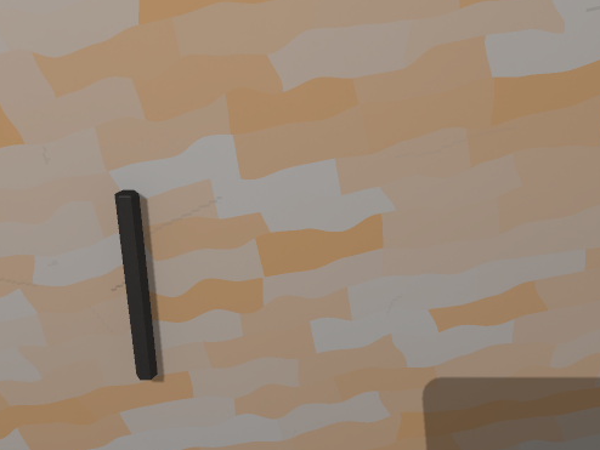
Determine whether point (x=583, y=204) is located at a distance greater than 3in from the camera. yes
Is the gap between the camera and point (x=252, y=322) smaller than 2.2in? no
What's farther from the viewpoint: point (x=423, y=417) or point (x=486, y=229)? point (x=423, y=417)
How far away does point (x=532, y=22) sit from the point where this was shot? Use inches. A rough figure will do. approximately 5in
